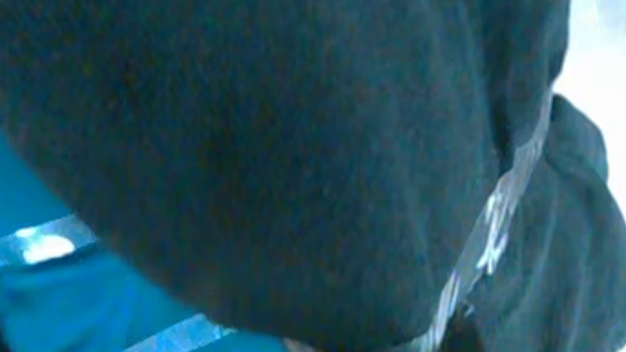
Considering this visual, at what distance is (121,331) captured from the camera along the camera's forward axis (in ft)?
0.758

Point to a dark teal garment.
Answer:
(198,57)

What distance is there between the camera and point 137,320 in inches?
9.10

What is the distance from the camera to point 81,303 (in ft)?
0.741

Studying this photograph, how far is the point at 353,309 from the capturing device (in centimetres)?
7.1

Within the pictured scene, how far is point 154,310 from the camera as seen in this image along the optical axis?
23.2 cm

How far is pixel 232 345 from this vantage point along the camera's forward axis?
0.789 feet
